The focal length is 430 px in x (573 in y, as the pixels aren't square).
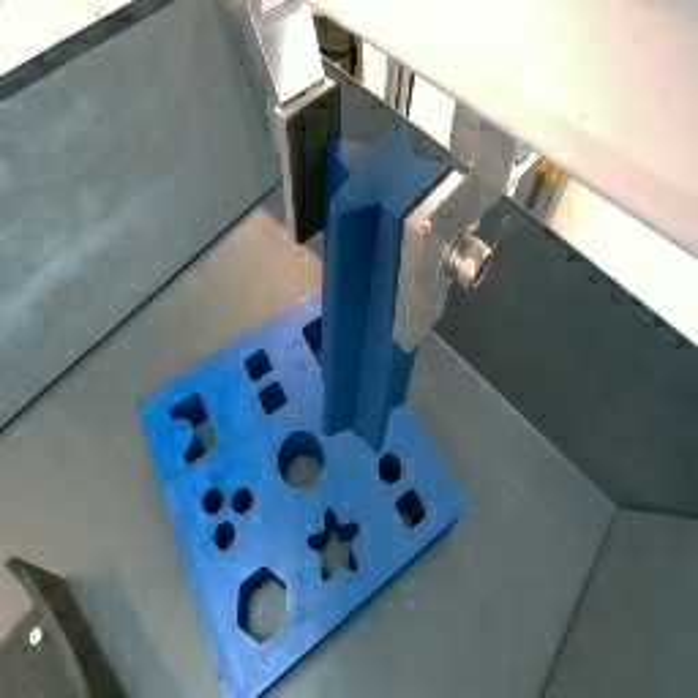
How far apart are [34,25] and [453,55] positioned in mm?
973

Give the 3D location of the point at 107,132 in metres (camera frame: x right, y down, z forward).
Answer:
(-0.271, -0.189, 0.489)

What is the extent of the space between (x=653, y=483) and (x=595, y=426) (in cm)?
5.9

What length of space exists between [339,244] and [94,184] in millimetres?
472

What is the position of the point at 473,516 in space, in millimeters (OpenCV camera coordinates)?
(132, 126, 425)

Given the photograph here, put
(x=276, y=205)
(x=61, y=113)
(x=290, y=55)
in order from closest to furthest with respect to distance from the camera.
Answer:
(x=290, y=55) → (x=61, y=113) → (x=276, y=205)

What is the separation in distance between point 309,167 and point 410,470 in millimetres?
293

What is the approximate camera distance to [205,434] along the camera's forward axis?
451 mm

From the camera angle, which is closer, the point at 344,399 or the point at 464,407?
the point at 344,399

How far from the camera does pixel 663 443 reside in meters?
0.37

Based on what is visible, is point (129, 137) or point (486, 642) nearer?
point (486, 642)

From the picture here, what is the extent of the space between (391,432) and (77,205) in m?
0.40

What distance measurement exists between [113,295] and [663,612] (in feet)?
1.94

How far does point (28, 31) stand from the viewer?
751mm

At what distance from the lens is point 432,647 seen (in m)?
0.38

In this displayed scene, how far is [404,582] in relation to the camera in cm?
40.0

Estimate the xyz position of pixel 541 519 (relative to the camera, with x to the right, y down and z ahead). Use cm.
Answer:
(20.1, 12.9, 42.5)

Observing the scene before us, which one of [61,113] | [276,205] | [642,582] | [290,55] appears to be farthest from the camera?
[276,205]

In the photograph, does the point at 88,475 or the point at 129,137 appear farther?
the point at 129,137

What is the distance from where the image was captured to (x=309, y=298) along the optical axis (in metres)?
0.47

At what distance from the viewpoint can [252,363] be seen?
1.454 feet

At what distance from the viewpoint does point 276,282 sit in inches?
21.09

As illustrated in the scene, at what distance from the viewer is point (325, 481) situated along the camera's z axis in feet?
1.27
